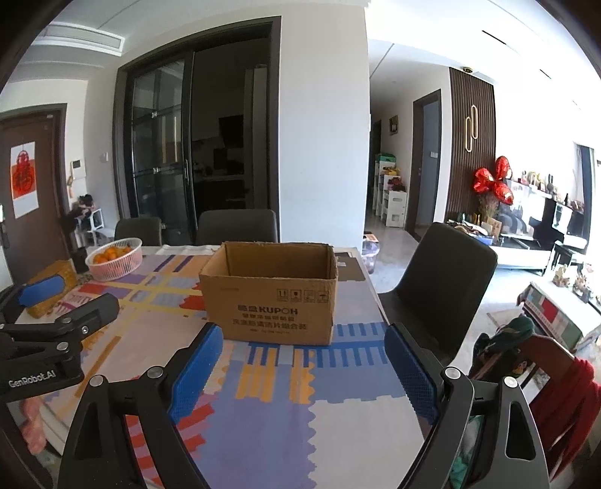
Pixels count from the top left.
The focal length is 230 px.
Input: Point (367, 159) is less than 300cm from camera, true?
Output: yes
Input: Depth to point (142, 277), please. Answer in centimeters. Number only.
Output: 64.3
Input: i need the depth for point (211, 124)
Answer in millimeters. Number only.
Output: 1884
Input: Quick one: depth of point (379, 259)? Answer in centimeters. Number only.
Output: 255.3
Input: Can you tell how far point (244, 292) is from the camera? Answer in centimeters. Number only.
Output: 36.8
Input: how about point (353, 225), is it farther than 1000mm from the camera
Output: yes
